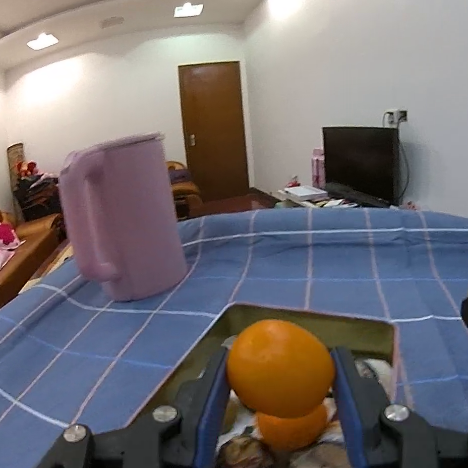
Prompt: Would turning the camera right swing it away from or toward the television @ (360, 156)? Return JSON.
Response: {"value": "toward"}

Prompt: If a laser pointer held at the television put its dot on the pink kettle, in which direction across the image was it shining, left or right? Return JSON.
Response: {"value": "left"}

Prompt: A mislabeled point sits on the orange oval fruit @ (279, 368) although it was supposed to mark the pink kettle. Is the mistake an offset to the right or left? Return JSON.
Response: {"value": "right"}

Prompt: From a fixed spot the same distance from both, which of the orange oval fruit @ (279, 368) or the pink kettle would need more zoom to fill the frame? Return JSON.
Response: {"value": "the orange oval fruit"}

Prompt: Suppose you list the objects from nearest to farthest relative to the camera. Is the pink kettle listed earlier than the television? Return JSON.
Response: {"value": "yes"}

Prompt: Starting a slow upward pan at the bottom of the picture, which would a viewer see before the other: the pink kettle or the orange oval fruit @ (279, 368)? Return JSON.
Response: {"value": "the orange oval fruit"}

